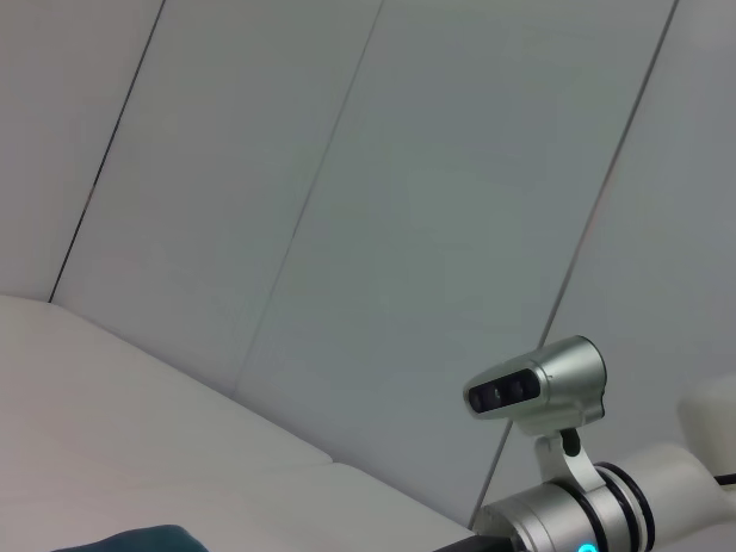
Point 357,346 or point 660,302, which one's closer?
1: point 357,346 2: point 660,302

2

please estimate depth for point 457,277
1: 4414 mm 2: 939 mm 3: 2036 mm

2

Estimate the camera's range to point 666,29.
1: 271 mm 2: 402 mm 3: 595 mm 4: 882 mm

4

